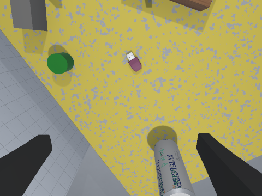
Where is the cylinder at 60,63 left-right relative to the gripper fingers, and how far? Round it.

0.12 m left

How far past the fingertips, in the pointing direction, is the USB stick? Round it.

0.21 m

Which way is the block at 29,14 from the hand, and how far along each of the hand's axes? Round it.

0.15 m left; 0.10 m up; 0.17 m forward

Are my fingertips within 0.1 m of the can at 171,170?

no

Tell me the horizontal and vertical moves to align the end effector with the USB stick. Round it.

0.00 m right; 0.03 m up

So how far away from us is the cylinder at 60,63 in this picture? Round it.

0.28 m

